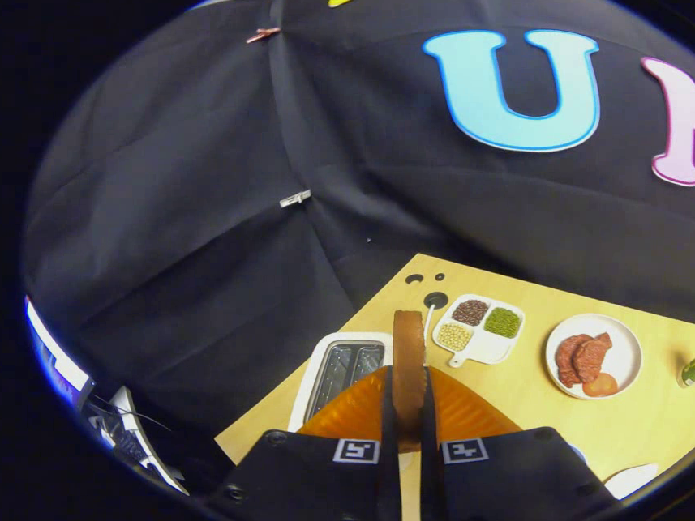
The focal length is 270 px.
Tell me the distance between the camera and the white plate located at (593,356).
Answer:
0.270 m
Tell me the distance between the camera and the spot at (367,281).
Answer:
0.951 m
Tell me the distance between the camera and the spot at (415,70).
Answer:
0.416 m
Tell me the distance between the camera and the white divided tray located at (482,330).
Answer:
0.434 m
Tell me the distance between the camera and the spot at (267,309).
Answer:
0.857 m
